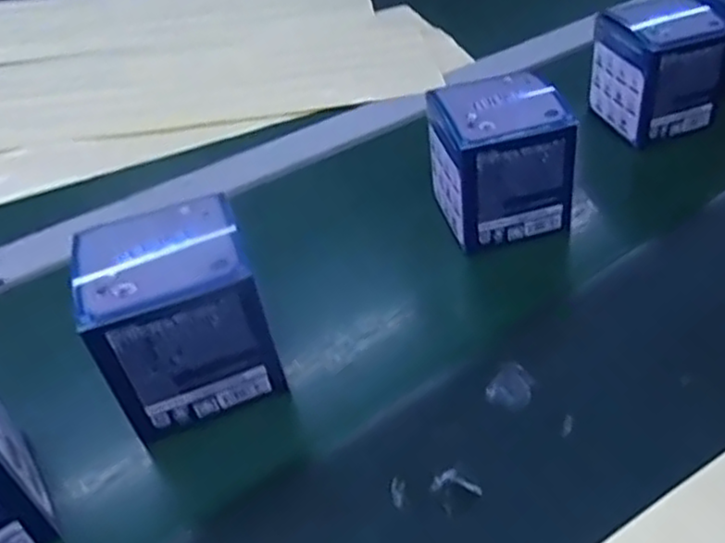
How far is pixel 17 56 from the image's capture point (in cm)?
73.8

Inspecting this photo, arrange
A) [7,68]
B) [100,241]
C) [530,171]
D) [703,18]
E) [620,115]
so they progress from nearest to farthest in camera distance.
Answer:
1. [100,241]
2. [530,171]
3. [703,18]
4. [620,115]
5. [7,68]

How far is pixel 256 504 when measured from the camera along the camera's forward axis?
1.241ft

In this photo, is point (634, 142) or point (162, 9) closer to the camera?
point (634, 142)

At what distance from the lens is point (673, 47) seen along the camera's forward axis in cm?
49.1

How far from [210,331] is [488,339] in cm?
23.9

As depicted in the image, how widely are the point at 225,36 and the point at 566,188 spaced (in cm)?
44.9

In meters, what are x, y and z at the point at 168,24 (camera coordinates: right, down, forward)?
(-0.200, -0.264, 0.753)

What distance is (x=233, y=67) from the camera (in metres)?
0.723

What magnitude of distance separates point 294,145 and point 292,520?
1.065 ft

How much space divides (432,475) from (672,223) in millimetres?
356

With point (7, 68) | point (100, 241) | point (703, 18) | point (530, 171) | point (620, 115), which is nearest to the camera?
point (100, 241)

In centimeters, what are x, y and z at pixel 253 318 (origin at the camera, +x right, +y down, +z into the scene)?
(-5.4, 2.3, 37.3)

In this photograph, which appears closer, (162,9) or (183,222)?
(183,222)

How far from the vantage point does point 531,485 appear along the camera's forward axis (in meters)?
0.348

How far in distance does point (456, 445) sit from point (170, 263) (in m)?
0.174

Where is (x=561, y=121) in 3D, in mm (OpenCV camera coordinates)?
(130, -98, 429)

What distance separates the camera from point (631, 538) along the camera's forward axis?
0.308 metres

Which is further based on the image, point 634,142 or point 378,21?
point 378,21

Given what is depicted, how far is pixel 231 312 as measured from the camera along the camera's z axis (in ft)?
1.201

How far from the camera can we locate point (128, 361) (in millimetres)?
364

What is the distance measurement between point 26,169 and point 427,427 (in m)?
0.417

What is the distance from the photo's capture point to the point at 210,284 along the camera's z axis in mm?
354
